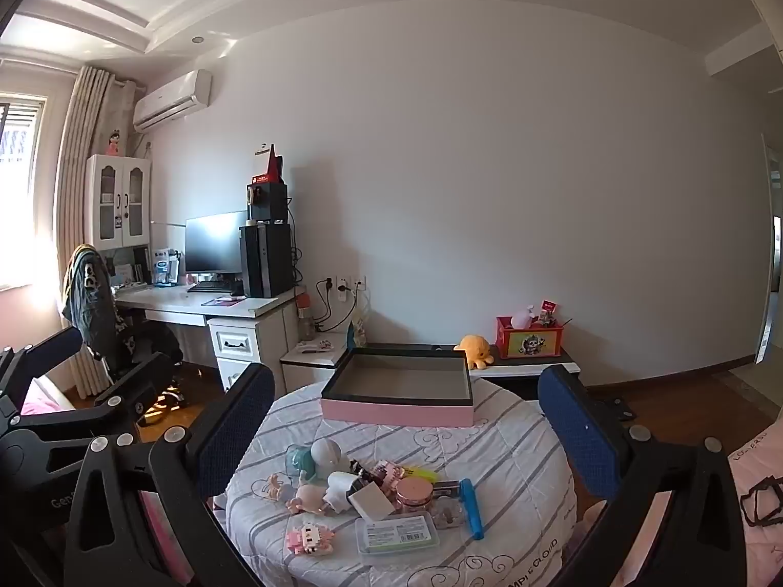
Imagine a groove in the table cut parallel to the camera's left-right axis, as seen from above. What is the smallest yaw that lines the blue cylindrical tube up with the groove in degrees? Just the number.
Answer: 90
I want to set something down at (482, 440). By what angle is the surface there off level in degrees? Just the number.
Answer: 0
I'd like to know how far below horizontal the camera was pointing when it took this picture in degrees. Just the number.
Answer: 13
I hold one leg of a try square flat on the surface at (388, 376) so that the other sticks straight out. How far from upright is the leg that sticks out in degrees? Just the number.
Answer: 2
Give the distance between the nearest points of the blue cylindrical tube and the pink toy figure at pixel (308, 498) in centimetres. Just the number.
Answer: 17.6
